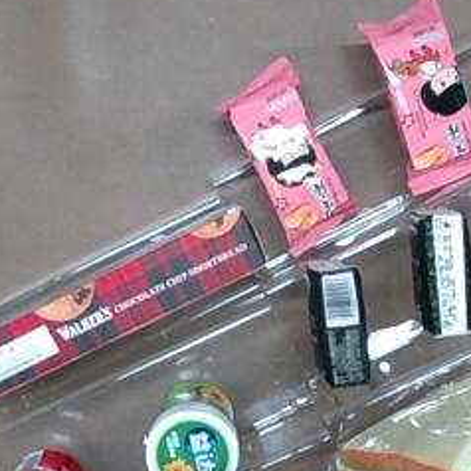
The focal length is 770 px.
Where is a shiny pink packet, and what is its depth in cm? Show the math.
Location: (270, 117)
Opposite edges: (252, 81), (328, 231)
Apparent size = √((328 − 252)² + (231 − 81)²) = 168 px
Actual size ≈ 11.6 cm
Distance = focal length × actual size / apparent size = 770 × 11.6 / 168 = 53.2 cm
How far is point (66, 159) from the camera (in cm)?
58.3
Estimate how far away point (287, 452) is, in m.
0.607
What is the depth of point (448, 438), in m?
0.385
